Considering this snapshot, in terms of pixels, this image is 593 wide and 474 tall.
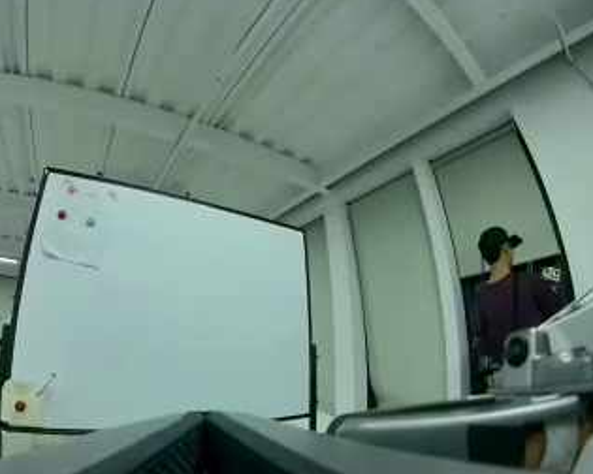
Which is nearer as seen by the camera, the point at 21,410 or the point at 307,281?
the point at 21,410

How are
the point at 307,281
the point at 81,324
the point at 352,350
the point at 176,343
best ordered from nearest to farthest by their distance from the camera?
the point at 81,324, the point at 176,343, the point at 307,281, the point at 352,350

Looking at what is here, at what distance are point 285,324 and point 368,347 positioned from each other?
5.105 ft

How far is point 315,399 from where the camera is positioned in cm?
114.5

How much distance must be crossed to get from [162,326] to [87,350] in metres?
0.26

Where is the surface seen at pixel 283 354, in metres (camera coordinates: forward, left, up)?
(1.109, 0.038, -0.477)

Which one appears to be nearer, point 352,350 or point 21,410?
point 21,410

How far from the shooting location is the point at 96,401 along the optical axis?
0.59m

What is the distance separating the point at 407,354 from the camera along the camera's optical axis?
7.170 feet

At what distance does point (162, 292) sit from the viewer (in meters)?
0.86

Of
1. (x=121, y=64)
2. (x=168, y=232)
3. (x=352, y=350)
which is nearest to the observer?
(x=168, y=232)

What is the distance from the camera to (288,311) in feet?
3.94

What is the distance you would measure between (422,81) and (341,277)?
1.66 metres

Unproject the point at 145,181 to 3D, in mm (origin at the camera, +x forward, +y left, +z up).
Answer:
(2643, 1508, 620)

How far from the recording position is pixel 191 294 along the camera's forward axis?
0.93 meters

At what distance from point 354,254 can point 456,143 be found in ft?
4.10

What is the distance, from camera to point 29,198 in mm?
2396

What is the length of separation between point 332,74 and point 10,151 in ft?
9.23

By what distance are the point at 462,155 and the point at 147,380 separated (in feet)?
8.31

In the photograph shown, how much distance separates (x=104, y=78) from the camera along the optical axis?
5.008 ft

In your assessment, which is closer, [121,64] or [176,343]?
[176,343]

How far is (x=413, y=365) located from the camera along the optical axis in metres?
2.13

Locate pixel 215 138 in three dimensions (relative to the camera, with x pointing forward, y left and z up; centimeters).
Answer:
(212.9, 59.6, 78.7)
